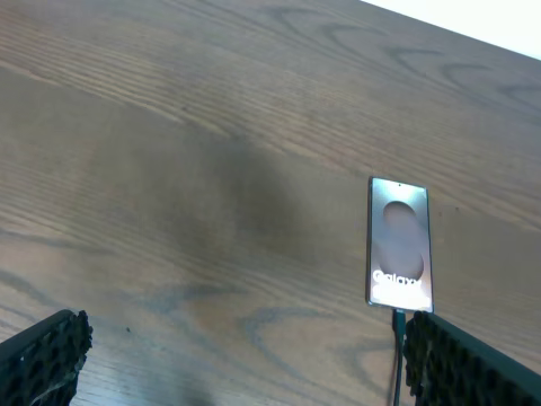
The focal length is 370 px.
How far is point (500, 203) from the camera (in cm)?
49.4
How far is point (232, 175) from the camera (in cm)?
44.2
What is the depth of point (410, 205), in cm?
46.2
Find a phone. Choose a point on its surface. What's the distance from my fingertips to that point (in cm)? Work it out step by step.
Where the fingertips would meet: at (244, 333), depth ≈ 9.5 cm
Phone: at (399, 285), depth ≈ 41.7 cm
Ahead = object depth − fingertip depth = 41.7 − 9.5 = 32.2 cm
Right of the fingertips ≈ 17.3 cm
Down from the fingertips ≈ 6.0 cm
Total distance = √(ahead² + right² + down²) = √(32.2² + 17.3² + 6.0²) = 37.0 cm
